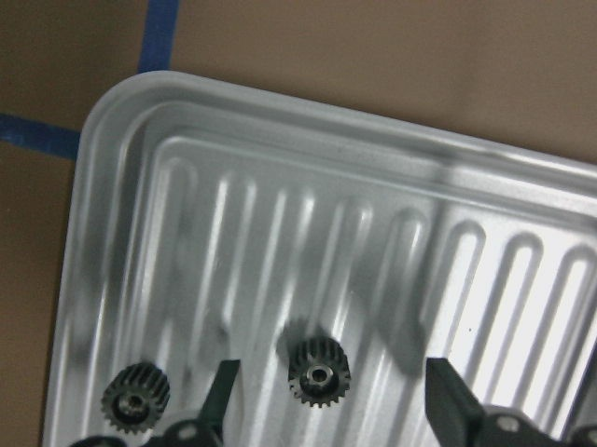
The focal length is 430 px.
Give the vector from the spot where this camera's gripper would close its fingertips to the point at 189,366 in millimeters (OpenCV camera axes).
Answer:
(-53, -5, 0)

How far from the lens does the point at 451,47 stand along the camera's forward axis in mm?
140

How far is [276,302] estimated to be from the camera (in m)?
0.155

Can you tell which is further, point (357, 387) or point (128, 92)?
point (357, 387)

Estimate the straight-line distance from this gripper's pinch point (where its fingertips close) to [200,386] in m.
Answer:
0.049

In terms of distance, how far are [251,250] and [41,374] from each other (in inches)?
3.75

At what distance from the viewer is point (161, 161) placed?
0.147 m

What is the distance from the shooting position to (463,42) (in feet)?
0.458

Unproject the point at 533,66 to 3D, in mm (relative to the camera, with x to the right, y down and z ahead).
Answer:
(75, -51, 140)

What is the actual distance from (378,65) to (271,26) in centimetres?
3.7

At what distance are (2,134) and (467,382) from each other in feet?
0.612

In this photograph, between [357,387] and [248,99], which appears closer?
[248,99]

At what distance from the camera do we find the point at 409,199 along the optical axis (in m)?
0.147

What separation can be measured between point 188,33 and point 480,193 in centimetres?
11.0

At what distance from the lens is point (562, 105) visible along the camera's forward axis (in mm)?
142

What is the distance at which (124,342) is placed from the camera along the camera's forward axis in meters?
0.159

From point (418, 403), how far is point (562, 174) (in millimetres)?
88

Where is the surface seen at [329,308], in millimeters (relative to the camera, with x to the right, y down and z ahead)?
(10, 30, 155)

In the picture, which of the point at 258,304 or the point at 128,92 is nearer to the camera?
the point at 128,92

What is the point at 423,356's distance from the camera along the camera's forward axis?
0.514ft

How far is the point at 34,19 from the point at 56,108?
0.096 ft

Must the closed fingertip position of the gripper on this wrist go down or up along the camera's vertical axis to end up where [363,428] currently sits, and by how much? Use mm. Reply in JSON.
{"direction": "down", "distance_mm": 20}

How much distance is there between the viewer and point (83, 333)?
155 mm

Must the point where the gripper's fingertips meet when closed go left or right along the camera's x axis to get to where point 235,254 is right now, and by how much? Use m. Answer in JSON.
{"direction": "left", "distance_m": 0.035}

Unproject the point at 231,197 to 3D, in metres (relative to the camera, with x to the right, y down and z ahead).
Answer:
(-0.024, -0.009, 0.149)
